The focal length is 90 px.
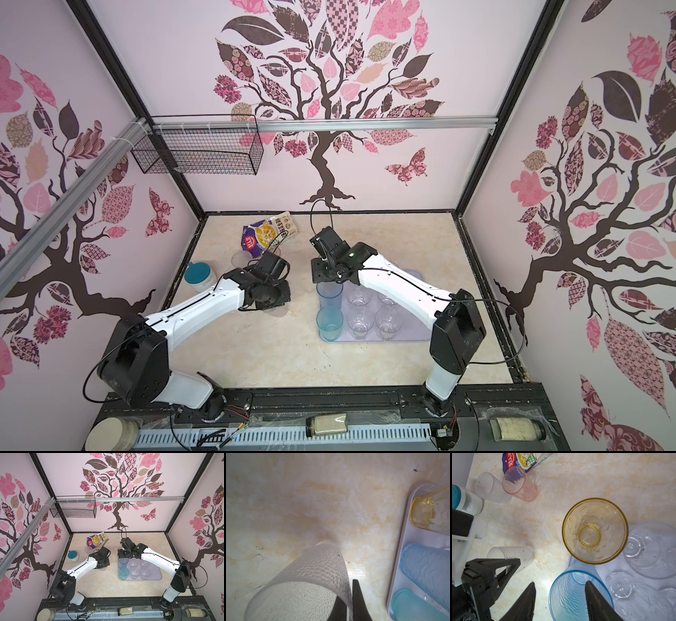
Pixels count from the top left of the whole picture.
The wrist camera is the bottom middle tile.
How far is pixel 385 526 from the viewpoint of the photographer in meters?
0.170

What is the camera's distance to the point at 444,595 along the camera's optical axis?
0.100 m

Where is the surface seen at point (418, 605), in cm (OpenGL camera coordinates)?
(14.3, -11.3, -15.6)

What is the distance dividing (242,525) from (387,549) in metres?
0.239

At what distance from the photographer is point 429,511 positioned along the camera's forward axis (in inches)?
4.88

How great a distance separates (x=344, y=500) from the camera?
0.156 m

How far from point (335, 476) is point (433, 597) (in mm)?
218

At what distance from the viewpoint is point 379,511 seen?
0.164 m

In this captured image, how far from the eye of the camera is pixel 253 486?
14.3 cm

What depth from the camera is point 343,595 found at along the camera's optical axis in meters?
0.071

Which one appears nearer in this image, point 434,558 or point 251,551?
point 434,558

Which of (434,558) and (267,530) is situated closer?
(434,558)

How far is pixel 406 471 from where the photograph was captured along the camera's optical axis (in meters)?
0.156

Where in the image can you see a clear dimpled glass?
[306, 583]

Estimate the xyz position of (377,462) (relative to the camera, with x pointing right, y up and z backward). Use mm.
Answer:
(68, 120, -150)

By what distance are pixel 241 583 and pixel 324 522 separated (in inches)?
6.02

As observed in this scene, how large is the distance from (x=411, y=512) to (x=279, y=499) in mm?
224
